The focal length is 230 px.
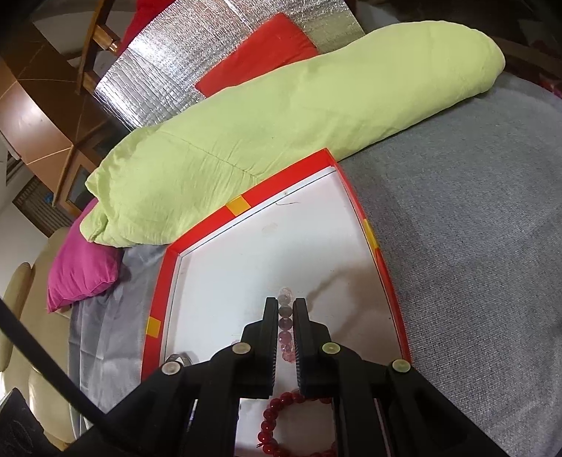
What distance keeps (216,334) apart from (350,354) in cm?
15.9

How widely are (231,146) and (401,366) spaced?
0.284m

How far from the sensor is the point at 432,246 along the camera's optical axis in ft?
0.442

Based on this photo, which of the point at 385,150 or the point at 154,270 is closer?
the point at 385,150

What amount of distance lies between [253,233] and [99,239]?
0.432 meters

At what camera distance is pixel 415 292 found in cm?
12.4

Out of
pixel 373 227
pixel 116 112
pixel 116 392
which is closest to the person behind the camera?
pixel 373 227

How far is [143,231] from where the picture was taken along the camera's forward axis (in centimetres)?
34.7

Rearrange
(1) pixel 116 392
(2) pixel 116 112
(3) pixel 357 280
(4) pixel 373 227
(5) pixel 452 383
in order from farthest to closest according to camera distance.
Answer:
(2) pixel 116 112 > (1) pixel 116 392 > (4) pixel 373 227 > (3) pixel 357 280 > (5) pixel 452 383

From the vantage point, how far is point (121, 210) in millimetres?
333

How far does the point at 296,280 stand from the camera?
18.1 centimetres

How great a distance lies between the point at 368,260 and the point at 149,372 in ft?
0.873

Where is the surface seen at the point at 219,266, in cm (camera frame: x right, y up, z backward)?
(-7.2, -4.4, -25.6)

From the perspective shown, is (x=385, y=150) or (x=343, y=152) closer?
(x=385, y=150)

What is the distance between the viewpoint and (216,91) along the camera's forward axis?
0.679m

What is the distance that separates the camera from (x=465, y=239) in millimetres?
122

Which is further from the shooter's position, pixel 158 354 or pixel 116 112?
pixel 116 112

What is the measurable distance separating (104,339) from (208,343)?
1.539 feet

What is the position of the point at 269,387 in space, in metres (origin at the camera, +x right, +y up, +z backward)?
(-0.004, -0.055, -0.065)

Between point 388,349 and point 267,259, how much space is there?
13.7 centimetres

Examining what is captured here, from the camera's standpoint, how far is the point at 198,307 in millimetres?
234

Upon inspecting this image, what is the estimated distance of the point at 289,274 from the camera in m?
0.189

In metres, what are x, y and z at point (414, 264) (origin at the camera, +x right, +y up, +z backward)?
(0.092, -0.024, -0.136)
